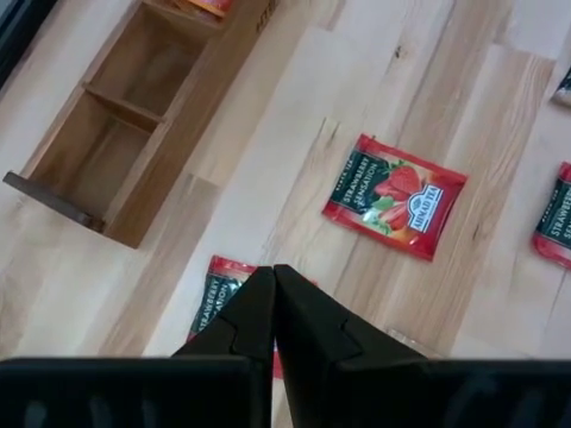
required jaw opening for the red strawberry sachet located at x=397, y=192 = 7.4 centimetres
